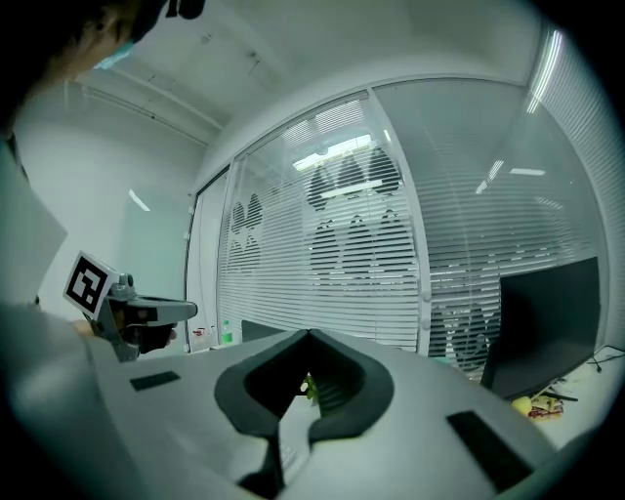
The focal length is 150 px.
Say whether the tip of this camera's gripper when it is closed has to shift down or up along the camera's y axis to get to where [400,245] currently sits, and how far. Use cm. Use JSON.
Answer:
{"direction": "up", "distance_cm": 7.9}

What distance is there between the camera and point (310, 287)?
2.176ft

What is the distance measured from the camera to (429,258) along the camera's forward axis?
0.432 m

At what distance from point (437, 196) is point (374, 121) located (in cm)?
53.4

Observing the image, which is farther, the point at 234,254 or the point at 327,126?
the point at 234,254

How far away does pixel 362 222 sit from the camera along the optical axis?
59.1cm

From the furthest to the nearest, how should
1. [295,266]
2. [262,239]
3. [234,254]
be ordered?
[234,254] → [262,239] → [295,266]

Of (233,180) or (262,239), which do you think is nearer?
(262,239)

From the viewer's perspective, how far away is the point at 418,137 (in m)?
0.477

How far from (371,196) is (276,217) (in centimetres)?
51.4

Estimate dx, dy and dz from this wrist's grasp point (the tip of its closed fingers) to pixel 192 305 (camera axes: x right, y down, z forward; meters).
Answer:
(-0.173, 0.025, 0.071)

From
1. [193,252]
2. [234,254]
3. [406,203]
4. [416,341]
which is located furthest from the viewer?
[193,252]

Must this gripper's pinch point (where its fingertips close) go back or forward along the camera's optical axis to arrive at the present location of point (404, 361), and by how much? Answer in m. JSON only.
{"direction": "back", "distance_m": 0.053}

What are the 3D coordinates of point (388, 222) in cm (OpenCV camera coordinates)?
(29.5, -12.0, 54.0)

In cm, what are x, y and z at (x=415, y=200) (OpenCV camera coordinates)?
(37.0, -18.9, 45.7)

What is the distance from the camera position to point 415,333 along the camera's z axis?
42.0 cm

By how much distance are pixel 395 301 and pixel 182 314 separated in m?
0.588

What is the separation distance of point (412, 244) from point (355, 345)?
53.4 centimetres

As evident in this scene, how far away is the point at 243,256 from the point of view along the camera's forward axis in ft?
3.000

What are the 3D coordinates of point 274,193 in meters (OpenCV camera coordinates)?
(-0.236, -0.360, 0.851)

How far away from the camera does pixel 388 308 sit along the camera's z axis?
0.492m

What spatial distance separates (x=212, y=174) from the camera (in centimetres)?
129.9

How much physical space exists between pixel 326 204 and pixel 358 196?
0.509 feet

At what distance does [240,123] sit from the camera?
4.149ft

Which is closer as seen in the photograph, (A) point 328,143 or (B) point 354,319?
(B) point 354,319

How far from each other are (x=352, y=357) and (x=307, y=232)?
2.190 ft

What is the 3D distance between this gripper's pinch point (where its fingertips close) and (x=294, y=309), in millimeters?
622
